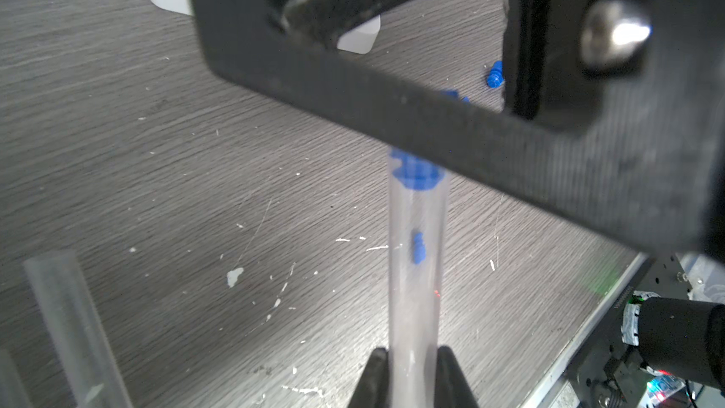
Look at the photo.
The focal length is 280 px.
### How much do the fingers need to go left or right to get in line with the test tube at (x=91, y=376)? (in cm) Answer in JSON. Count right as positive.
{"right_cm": -14.9}

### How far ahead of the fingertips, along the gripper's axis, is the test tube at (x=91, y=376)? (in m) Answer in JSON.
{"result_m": 0.024}

